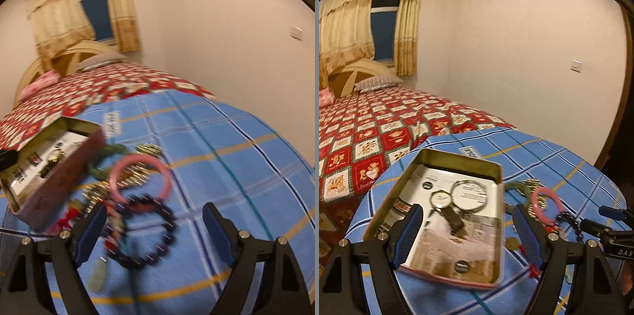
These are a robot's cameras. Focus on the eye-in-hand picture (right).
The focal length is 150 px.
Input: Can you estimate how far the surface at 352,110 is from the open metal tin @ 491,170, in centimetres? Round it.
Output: Taking depth into account, the open metal tin @ 491,170 and the surface at 352,110 are 96 cm apart.
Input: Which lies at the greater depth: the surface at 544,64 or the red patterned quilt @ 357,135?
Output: Of the surface at 544,64 and the red patterned quilt @ 357,135, the one sitting further away is the surface at 544,64.
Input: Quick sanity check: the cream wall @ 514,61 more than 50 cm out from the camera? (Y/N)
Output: Y
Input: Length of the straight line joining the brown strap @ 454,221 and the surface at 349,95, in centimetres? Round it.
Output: From the brown strap @ 454,221 to the surface at 349,95 it is 208 cm.
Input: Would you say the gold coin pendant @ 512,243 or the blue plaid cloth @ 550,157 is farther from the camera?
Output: For the gold coin pendant @ 512,243 versus the blue plaid cloth @ 550,157, the deeper object is the blue plaid cloth.
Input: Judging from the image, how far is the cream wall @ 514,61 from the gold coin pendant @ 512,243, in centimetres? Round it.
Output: The distance of the cream wall @ 514,61 from the gold coin pendant @ 512,243 is about 155 cm.
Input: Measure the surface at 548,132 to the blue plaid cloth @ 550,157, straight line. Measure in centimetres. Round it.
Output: distance from the surface at 548,132 to the blue plaid cloth @ 550,157 is roughly 104 cm
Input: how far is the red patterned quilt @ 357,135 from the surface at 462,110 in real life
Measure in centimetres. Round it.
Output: Straight-line distance, the surface at 462,110 to the red patterned quilt @ 357,135: 46 cm.
